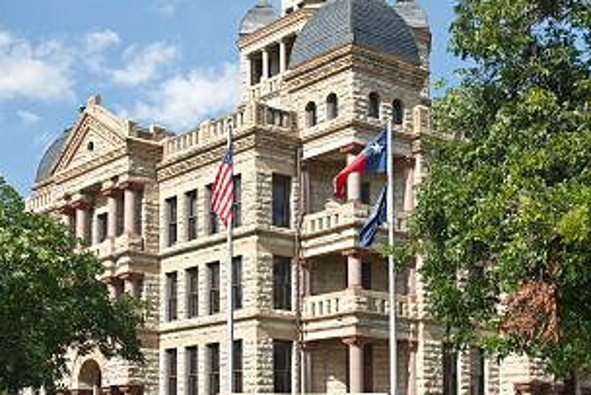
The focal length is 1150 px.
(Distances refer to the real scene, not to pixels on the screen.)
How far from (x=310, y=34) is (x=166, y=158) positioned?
7986mm

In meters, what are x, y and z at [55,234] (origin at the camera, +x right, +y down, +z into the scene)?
(-5.98, 0.92, 28.73)

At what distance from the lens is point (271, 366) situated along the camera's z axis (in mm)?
42143

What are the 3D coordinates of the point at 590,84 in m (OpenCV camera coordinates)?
(5.49, -2.10, 21.45)

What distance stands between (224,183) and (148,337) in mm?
14722

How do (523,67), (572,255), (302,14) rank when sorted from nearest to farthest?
(572,255), (523,67), (302,14)

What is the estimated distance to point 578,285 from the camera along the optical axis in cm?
2138

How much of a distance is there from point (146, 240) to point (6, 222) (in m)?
24.3

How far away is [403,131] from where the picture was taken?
139ft

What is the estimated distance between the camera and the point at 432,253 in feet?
83.6

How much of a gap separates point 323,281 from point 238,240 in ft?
12.2

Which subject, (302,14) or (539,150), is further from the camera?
(302,14)

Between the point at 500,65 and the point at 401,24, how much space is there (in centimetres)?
2116

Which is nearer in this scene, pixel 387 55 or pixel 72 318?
pixel 72 318

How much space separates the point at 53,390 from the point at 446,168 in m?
9.89

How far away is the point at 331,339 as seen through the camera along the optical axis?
42.7 m

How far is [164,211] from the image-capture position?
157 ft

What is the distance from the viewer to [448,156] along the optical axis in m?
24.9

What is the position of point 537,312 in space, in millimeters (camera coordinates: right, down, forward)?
(4346, 2051, 20925)

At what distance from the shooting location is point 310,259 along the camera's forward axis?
143 ft

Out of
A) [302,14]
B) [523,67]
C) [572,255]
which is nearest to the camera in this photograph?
[572,255]

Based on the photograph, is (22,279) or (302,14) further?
(302,14)

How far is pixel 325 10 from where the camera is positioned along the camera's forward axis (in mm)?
44717
